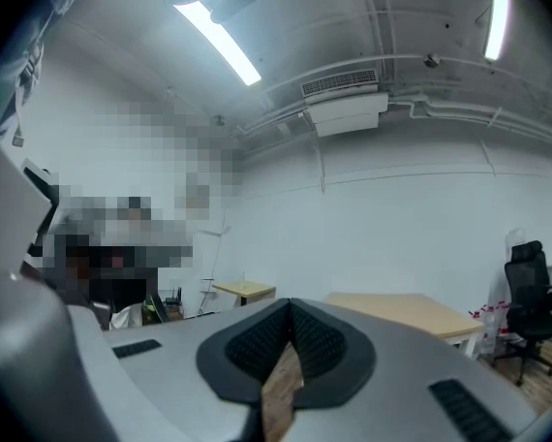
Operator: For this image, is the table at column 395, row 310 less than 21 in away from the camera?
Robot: no
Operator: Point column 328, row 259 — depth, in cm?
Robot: About 143.5 cm.
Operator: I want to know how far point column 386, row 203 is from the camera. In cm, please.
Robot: I'd estimate 125.7 cm.
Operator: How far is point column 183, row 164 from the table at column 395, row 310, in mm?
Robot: Roughly 2718 mm in a straight line.
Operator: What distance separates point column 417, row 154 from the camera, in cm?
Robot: 115.7 cm, roughly.
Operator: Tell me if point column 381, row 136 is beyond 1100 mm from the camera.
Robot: yes
